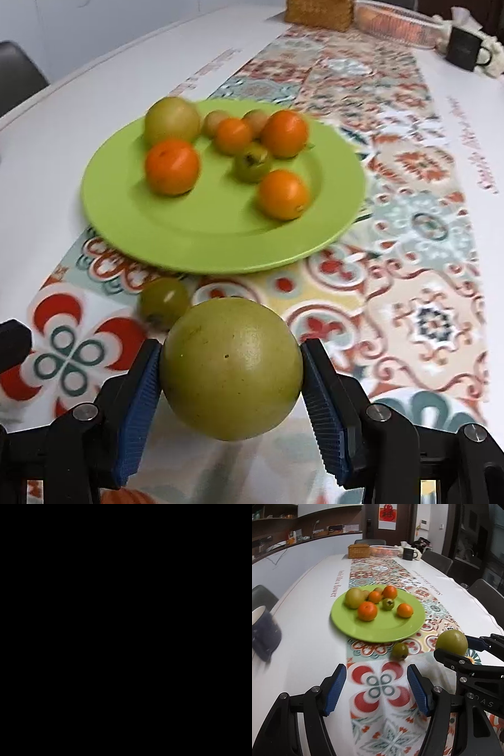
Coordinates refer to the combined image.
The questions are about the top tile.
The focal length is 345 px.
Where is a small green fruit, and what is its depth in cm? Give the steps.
Location: (164, 299)
Edge pixels: (145, 319), (181, 281)
Size in pixels = sqrt((181 - 145)^2 + (319 - 281)^2) = 52 px
Actual size: about 2.8 cm
Distance from the camera = focal length * actual size / size in pixels = 345 * 2.8 / 52 = 18.6 cm
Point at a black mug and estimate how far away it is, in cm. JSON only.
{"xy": [465, 47], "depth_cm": 54.2}
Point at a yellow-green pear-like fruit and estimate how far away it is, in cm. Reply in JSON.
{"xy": [172, 119], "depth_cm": 25.5}
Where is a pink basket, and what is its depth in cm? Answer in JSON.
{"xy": [396, 22], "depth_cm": 61.6}
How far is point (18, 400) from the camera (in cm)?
15.2
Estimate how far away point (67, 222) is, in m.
0.243
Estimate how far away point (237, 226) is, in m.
0.228
